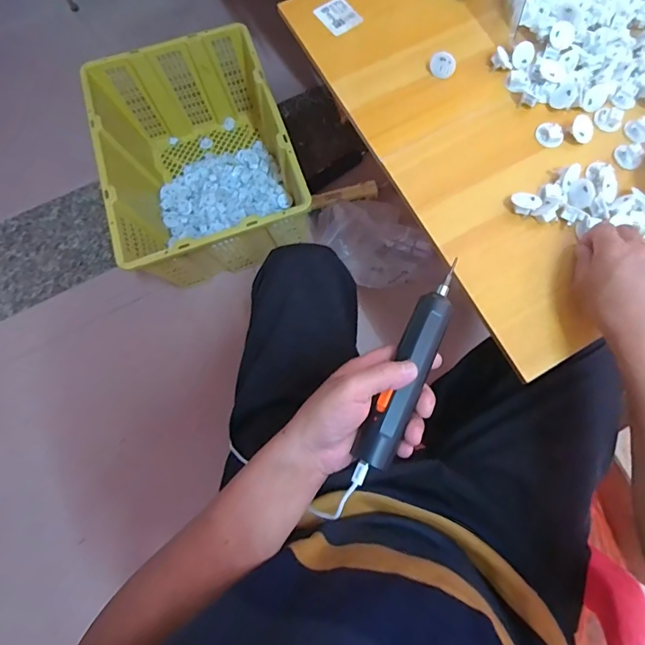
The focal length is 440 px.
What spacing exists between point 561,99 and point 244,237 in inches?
23.63

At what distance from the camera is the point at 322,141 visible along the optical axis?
3.495ft

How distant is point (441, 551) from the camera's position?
467 millimetres

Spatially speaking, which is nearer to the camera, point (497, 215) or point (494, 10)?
point (497, 215)

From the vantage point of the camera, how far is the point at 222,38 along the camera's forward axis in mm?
894

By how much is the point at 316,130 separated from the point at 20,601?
3.864ft

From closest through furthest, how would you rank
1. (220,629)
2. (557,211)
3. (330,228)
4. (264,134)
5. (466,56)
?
1. (220,629)
2. (557,211)
3. (466,56)
4. (330,228)
5. (264,134)

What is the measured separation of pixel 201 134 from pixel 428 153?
805mm

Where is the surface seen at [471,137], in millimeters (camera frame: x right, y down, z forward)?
(186, -232, 501)

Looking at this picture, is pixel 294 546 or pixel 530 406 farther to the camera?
pixel 530 406

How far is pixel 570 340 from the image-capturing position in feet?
1.432

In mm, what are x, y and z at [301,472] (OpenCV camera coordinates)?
(-14, 118, 383)

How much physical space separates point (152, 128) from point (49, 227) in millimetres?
335

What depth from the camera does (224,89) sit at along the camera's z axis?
1007 millimetres

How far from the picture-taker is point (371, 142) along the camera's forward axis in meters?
0.511

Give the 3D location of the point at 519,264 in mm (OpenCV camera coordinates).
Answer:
(219, -67, 462)

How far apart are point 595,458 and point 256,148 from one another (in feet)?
3.093

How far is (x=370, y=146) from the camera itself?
1.674 feet

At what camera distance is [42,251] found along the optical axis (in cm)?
105.1

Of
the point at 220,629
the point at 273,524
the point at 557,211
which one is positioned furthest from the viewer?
the point at 557,211

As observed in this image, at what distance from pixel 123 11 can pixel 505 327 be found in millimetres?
1544

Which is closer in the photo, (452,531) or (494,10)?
(452,531)

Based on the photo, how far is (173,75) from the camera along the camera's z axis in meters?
0.943
